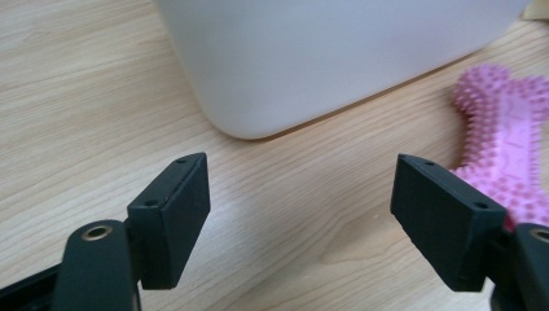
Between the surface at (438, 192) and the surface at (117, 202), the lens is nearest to the surface at (438, 192).
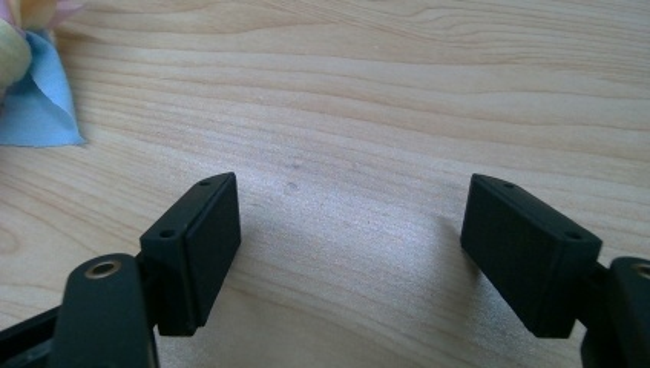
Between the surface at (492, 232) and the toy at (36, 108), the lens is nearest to the surface at (492, 232).
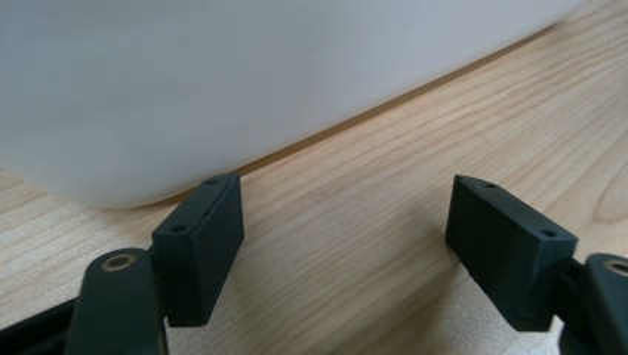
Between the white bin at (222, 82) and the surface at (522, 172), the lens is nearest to the white bin at (222, 82).
